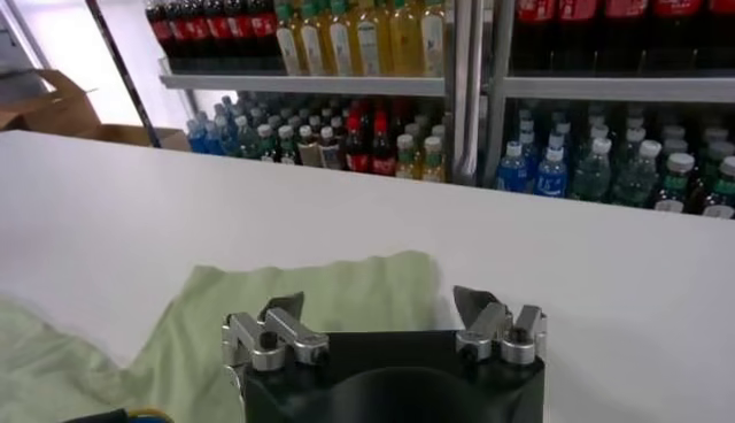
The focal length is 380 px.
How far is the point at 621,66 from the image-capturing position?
2.205ft

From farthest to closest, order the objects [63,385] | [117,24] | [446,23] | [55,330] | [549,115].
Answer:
[117,24] → [549,115] → [446,23] → [55,330] → [63,385]

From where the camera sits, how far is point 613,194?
789 mm

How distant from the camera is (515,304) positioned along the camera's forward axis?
0.22 metres

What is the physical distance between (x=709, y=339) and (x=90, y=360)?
346 millimetres

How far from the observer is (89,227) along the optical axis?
1.151 feet

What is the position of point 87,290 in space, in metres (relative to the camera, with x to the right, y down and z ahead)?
(-0.212, 0.055, 0.282)

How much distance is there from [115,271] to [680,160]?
883 millimetres

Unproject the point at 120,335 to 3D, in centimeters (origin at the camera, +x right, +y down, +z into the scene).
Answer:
(-16.2, 7.7, 24.4)

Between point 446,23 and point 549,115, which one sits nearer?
point 446,23

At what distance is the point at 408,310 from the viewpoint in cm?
22.9

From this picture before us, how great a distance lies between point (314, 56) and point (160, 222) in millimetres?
677

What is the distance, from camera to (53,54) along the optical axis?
232.8 centimetres

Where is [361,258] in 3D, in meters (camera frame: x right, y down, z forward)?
(-0.007, 0.030, 0.271)

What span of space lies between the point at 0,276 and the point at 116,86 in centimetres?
244.5

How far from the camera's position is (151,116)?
7.471 feet

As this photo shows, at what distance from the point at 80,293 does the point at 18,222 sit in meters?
0.17

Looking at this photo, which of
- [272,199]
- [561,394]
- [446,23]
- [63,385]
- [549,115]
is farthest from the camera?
[549,115]

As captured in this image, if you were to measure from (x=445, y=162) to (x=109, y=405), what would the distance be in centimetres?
72.9

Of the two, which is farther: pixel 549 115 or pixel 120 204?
pixel 549 115

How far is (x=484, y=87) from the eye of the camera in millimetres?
737

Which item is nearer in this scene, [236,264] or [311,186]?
[236,264]

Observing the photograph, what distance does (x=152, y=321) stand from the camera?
249 mm
